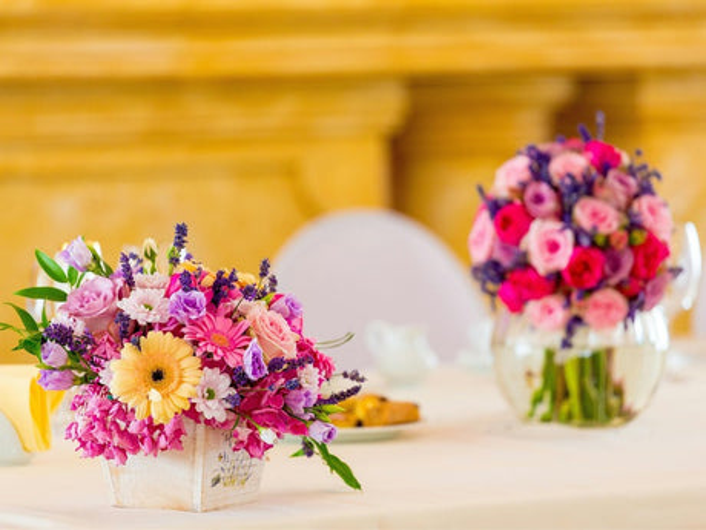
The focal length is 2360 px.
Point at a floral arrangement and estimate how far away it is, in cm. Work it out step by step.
Position in the image: (573, 237)
Endpoints: (478, 212), (677, 271)
Size in pixels = √((677 - 478)² + (271 - 212)²) = 208 px
Real size ≈ 22.3 cm
Depth = focal length · real size / size in pixels = 2360 · 22.3 / 208 = 253.0 cm
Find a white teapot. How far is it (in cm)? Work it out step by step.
Position in the image: (399, 352)
Endpoints: (367, 326), (427, 372)
Size in pixels = √((427 - 367)² + (372 - 326)²) = 76 px
Real size ≈ 9.8 cm
Depth = focal length · real size / size in pixels = 2360 · 9.8 / 76 = 304.3 cm
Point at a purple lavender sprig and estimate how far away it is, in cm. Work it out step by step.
Position in the image: (178, 243)
Endpoints: (172, 266), (183, 223)
Size in pixels = √((183 - 172)² + (266 - 223)²) = 44 px
Real size ≈ 3.8 cm
Depth = focal length · real size / size in pixels = 2360 · 3.8 / 44 = 203.8 cm
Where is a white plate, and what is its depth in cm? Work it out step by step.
Position in the image: (373, 432)
Endpoints: (333, 441), (421, 426)
Size in pixels = √((421 - 333)² + (441 - 426)²) = 89 px
Real size ≈ 9.3 cm
Depth = focal length · real size / size in pixels = 2360 · 9.3 / 89 = 246.6 cm
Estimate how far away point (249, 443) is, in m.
2.065
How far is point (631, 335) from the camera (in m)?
2.560
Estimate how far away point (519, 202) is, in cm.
255.4
